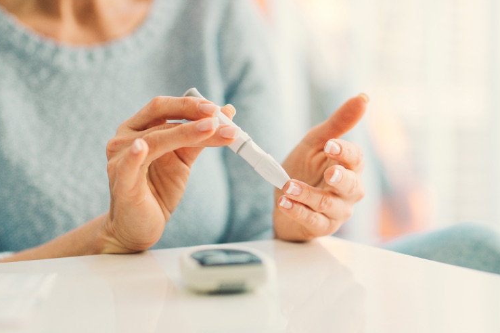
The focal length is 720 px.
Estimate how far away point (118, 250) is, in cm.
56.1
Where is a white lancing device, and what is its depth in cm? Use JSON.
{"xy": [252, 152], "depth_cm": 53.8}
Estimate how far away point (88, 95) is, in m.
0.776
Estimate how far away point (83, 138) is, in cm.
75.9
